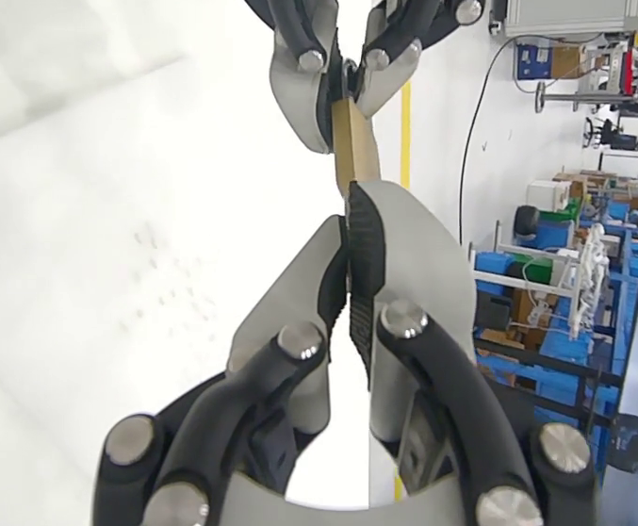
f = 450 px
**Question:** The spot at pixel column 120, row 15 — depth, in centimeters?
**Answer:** Close to 25.7 centimeters.

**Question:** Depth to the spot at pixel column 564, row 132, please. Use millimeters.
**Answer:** It's roughly 5579 millimeters from the lens.

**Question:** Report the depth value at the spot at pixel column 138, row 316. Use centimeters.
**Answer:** About 32.0 centimeters from the camera.

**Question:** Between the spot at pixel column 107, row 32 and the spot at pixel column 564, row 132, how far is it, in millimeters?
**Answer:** I'd say 6505 millimeters.

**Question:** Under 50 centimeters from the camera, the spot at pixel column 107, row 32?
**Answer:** Yes.

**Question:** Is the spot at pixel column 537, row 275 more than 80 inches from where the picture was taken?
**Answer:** Yes.

